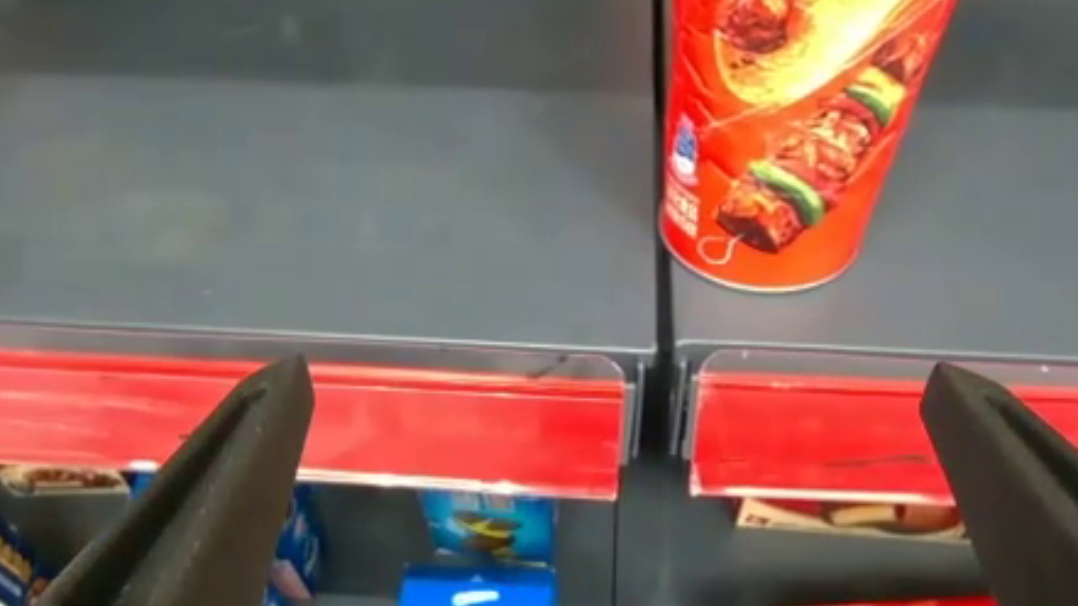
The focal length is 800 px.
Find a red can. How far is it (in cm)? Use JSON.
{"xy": [805, 45], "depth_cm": 18.8}
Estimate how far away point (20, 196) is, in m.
0.287
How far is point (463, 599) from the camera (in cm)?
43.5
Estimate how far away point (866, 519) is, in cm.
55.4
